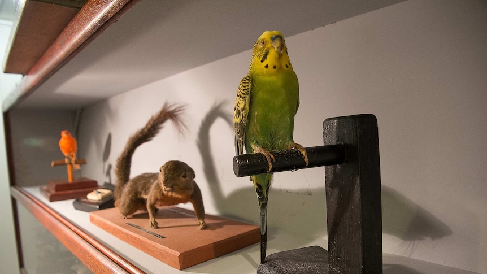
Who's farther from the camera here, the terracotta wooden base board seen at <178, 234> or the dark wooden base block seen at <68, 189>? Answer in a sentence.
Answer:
As for the terracotta wooden base board seen at <178, 234> and the dark wooden base block seen at <68, 189>, the farther away is the dark wooden base block.
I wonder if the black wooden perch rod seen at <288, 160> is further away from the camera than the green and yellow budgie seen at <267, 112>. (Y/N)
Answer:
N
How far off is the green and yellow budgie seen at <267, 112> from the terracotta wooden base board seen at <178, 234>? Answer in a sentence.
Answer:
The 3D distance between the terracotta wooden base board seen at <178, 234> and the green and yellow budgie seen at <267, 112> comes to 200 mm.
